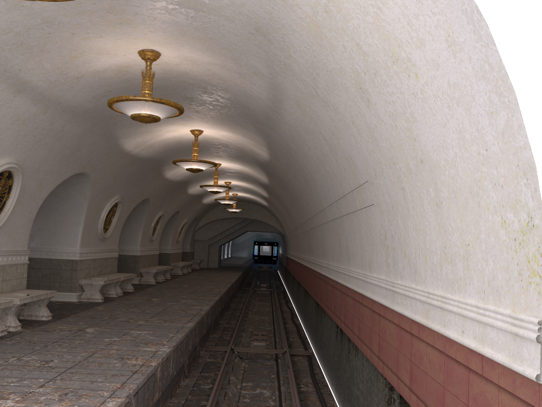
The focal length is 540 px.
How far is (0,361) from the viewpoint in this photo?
6175 mm

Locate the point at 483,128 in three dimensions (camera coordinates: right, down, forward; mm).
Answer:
(1024, -360, 2620)

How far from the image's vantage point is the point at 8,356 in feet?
21.1

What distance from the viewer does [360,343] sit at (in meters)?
6.49

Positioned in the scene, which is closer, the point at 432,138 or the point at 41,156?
the point at 432,138

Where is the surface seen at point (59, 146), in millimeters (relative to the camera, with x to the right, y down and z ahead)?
(-3705, -998, 9302)

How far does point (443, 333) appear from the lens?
11.2ft

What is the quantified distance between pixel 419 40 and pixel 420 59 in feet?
0.43

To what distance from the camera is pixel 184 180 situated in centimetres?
1879

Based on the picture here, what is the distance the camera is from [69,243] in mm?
12482

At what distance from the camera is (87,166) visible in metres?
11.0

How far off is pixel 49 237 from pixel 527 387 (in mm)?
11946

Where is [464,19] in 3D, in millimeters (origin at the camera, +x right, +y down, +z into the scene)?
(859, -819, 2417)

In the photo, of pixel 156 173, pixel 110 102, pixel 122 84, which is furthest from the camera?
pixel 156 173

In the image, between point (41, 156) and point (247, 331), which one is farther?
point (247, 331)

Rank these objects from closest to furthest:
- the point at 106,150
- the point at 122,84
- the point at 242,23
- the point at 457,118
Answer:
the point at 457,118 < the point at 242,23 < the point at 122,84 < the point at 106,150

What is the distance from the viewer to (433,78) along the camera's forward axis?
300 centimetres

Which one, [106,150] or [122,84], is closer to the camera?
[122,84]

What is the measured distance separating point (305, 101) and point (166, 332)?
4665mm

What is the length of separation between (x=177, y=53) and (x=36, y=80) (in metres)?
1.91

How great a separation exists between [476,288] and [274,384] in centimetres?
786

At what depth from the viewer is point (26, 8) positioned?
5.53m

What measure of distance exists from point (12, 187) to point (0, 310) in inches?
80.3
